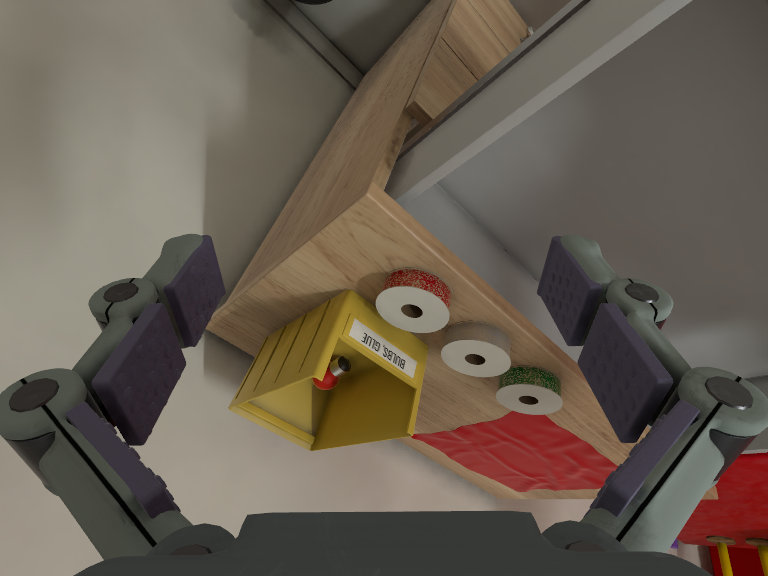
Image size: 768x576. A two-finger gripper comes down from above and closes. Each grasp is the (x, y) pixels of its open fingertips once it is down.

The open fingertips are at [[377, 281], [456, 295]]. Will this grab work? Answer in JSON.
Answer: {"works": true}

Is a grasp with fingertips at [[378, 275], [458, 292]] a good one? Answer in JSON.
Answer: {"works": true}

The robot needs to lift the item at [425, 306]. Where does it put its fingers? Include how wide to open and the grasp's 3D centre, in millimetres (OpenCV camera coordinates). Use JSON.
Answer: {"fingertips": [[377, 290], [454, 306]], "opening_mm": 90, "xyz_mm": [36, 12, 489]}

